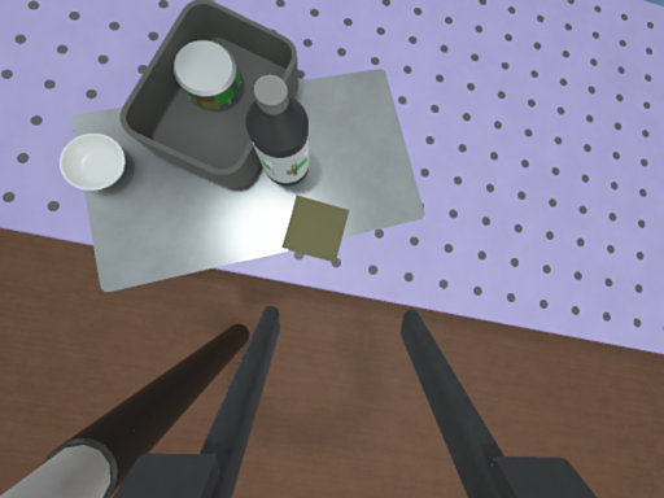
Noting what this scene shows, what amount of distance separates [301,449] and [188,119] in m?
1.127

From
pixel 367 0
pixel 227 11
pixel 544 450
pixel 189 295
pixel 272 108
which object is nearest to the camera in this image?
pixel 272 108

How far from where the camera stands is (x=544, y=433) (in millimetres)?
1011

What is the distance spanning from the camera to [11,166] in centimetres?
33.0

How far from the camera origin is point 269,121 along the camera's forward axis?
235 millimetres

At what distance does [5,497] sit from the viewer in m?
0.223

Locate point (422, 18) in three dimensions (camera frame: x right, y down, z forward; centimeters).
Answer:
(16.0, -40.8, 41.7)

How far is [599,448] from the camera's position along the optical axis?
102.9cm

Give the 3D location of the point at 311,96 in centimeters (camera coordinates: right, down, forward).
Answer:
(-3.3, -24.8, 38.2)

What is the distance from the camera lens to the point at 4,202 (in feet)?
1.066

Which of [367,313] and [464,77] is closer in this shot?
[464,77]

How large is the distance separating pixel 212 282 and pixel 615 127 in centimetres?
117.9

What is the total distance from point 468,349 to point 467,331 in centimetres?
7.6

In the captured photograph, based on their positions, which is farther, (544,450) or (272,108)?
(544,450)

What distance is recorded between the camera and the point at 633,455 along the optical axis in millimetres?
1040

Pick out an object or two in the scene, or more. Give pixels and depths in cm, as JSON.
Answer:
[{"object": "bowl", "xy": [92, 161], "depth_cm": 33.7}, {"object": "can", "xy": [208, 74], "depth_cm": 33.0}, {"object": "tile", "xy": [315, 228], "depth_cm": 36.0}, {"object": "bin", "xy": [197, 123], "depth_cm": 35.7}, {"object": "bottle", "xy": [279, 131], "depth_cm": 24.3}]

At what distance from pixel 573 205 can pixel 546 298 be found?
6.81 inches

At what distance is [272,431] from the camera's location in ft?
2.989
